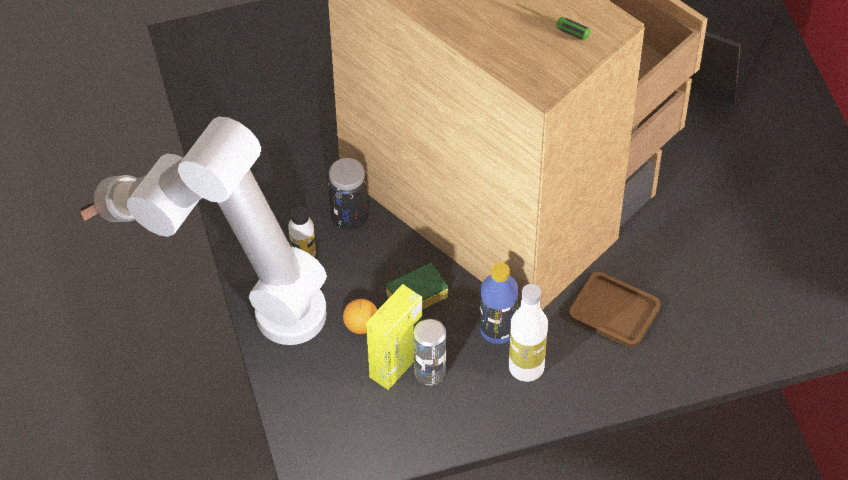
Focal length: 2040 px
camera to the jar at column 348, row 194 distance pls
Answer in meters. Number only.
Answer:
3.52
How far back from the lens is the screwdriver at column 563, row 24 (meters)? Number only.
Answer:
3.10
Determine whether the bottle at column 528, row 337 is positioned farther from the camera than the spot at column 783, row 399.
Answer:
no
